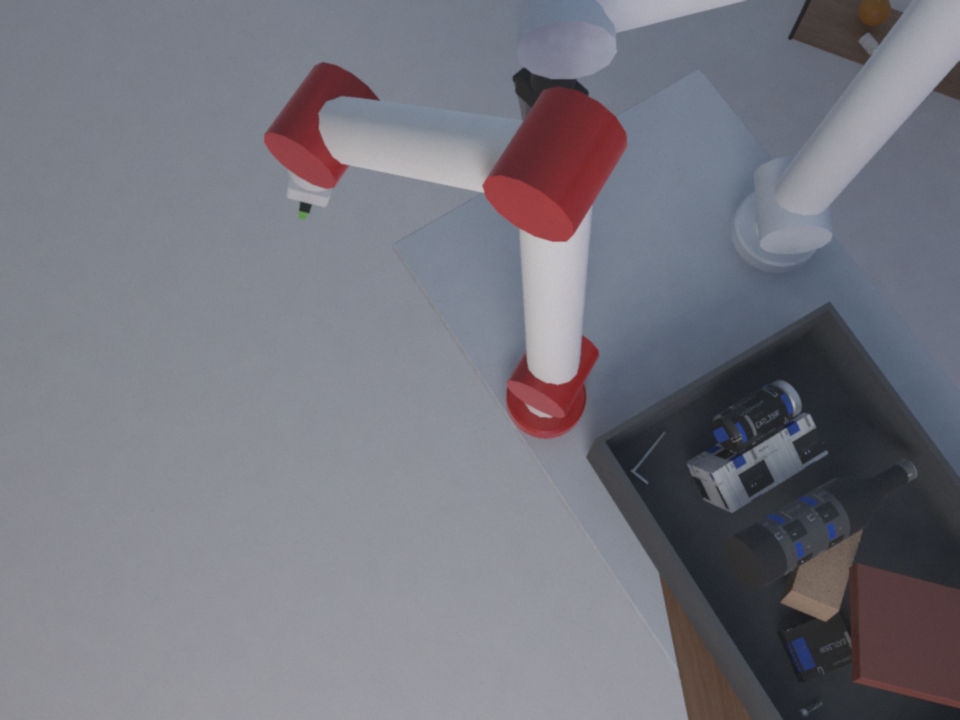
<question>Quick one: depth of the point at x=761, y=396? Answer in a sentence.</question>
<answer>The depth is 143 cm.</answer>
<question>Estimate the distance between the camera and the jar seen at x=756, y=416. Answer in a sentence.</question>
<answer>The camera is 141 cm from the jar seen at x=756, y=416.</answer>
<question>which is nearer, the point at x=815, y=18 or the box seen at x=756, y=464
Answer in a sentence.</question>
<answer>That's the box seen at x=756, y=464.</answer>
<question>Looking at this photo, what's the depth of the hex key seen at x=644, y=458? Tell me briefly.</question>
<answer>About 153 cm.</answer>
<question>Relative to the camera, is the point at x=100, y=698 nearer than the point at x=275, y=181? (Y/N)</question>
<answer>Y</answer>
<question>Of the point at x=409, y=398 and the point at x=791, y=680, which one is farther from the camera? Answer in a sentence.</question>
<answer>The point at x=409, y=398 sits farther back.</answer>
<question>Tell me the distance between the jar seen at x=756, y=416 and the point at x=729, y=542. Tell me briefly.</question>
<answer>Straight line: 18 cm.</answer>
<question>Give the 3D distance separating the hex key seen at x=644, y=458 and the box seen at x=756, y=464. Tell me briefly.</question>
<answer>Straight line: 17 cm.</answer>
